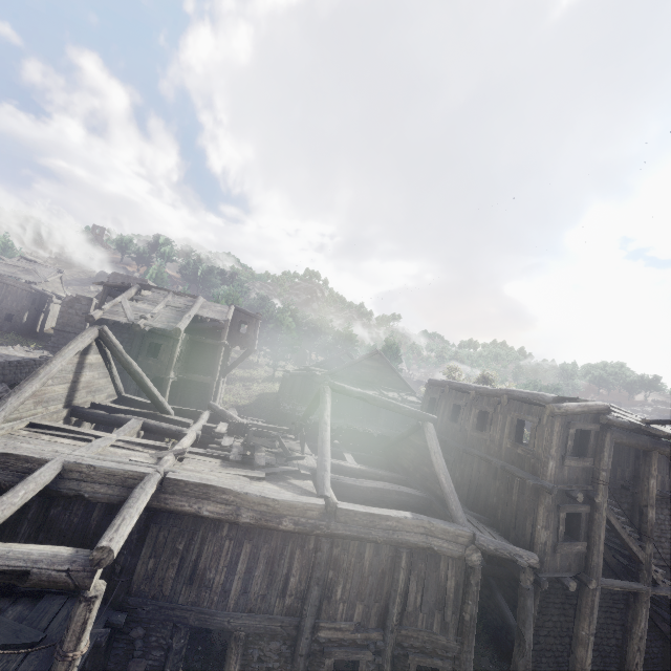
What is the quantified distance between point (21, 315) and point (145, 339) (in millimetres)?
29008

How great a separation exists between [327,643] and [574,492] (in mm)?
9091

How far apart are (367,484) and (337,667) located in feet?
19.2

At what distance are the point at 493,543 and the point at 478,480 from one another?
170 inches

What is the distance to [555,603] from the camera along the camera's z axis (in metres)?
13.5

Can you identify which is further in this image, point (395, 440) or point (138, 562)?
point (395, 440)

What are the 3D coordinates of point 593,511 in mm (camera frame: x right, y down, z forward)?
(9003, 6118, 11688)

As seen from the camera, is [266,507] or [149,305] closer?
[266,507]

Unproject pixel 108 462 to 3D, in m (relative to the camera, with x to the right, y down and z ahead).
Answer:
(-5.87, 3.30, 8.68)

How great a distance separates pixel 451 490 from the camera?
11641mm

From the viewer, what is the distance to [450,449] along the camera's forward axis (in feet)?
55.1

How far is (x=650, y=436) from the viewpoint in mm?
12562

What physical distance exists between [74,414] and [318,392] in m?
9.20

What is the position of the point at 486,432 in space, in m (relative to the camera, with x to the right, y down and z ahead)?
(6.58, 4.21, 14.58)

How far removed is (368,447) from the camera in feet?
61.8

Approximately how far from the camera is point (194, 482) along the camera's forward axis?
8766mm

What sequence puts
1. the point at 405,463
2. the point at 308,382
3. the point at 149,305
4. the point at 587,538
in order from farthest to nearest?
the point at 308,382, the point at 149,305, the point at 405,463, the point at 587,538

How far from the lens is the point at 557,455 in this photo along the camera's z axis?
459 inches

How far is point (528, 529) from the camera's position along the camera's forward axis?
11508 mm

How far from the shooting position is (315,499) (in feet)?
31.6

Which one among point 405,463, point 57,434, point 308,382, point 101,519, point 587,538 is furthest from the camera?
point 308,382

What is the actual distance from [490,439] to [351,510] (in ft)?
25.5
